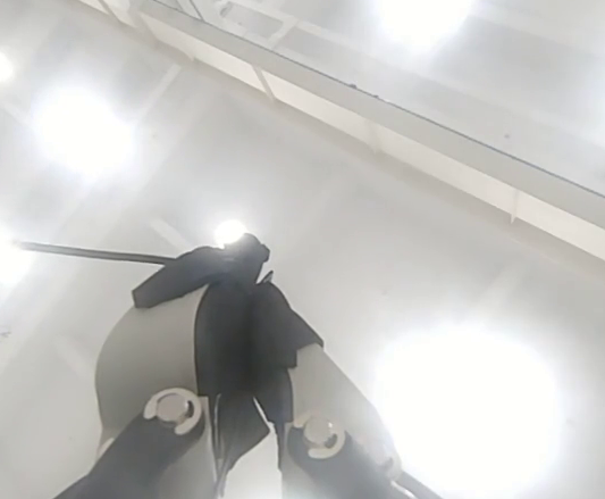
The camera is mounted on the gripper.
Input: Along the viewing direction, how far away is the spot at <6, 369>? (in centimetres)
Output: 401.2 centimetres
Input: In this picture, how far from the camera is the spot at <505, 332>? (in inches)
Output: 114.9 inches
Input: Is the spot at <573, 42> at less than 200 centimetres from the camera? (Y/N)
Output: N
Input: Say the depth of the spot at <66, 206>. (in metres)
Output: 4.417 metres
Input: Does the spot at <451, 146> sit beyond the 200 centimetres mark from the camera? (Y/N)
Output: Y
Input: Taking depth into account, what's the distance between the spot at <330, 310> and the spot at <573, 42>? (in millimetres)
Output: 2023 millimetres
